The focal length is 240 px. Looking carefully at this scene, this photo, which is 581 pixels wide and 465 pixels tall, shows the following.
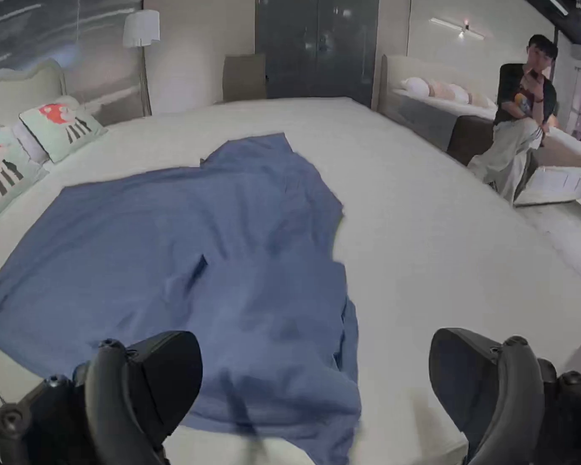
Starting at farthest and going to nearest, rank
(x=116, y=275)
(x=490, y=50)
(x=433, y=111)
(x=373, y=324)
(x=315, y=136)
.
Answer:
(x=490, y=50)
(x=433, y=111)
(x=315, y=136)
(x=116, y=275)
(x=373, y=324)

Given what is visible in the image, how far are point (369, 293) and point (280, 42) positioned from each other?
9.567 feet

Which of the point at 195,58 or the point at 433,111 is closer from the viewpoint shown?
the point at 433,111

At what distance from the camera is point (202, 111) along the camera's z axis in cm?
107.4

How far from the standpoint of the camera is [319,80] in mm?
2451

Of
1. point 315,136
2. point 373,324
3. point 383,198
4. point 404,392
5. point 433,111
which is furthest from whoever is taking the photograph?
point 433,111

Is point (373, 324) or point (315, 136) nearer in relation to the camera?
point (373, 324)

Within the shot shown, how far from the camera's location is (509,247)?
0.25m

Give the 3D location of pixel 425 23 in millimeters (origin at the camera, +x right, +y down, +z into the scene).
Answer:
(1617, -2642, 1883)

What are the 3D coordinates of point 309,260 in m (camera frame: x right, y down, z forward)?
(0.020, 0.029, 0.248)

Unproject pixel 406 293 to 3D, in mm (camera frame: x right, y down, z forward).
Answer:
(116, 63, 219)

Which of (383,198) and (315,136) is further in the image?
(315,136)

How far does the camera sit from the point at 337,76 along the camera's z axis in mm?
2423

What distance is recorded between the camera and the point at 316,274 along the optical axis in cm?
23.3

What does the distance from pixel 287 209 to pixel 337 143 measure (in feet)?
1.08

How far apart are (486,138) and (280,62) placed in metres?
2.28

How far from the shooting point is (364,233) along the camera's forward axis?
0.29 m

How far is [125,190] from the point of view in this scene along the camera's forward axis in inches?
16.06

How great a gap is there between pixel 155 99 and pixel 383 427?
326.8 cm

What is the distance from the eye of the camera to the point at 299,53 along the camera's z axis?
2.23 metres

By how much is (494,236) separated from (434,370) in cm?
31.4

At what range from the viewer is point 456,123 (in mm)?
1350

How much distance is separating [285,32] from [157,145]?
2.44 m
